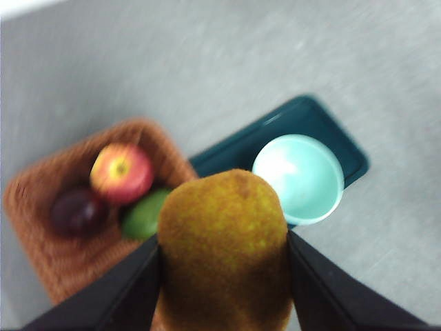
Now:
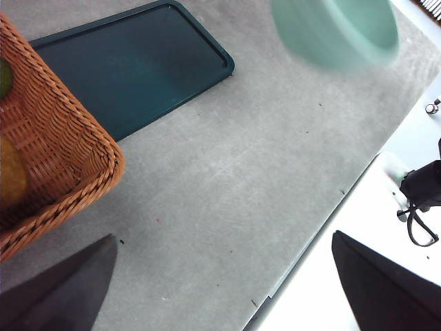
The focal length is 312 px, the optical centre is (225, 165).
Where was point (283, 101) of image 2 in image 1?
[419, 202]
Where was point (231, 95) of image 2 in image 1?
[363, 199]
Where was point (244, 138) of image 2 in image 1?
[374, 250]
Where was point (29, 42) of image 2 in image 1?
[192, 161]
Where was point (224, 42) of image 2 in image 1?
[358, 135]
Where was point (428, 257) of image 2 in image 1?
out of view
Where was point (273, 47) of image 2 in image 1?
[411, 134]
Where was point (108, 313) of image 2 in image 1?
out of view
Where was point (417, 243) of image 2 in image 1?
out of view
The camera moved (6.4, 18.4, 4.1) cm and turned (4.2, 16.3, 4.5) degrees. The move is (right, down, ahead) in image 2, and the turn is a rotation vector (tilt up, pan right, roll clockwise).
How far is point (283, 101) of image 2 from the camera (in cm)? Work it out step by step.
Match in image 1: (419, 202)
Lens distortion: small
Without the rotation = (419, 202) rotated by (-4.2, -16.3, -4.5) degrees = (316, 209)
Disparity in y = 209 - 101 = 108 px
Pixels from centre = 209 - 165 = 44 px
Depth = (focal length × move down - pixels from centre × move ahead) / disparity = (312 × 18.4 - 44 × 4.1) / 108 = (5740.8 - 180.4) / 108 = 5560.4 / 108 = 51.5 cm
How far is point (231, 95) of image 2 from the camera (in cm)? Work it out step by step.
Match in image 1: (363, 199)
Lens distortion: small
Without the rotation = (363, 199) rotated by (-4.2, -16.3, -4.5) degrees = (270, 212)
Disparity in y = 212 - 95 = 117 px
Pixels from centre = 212 - 165 = 47 px
Depth = (focal length × move down - pixels from centre × move ahead) / disparity = (312 × 18.4 - 47 × 4.1) / 117 = (5740.8 - 192.7) / 117 = 5548.1 / 117 = 47.4 cm
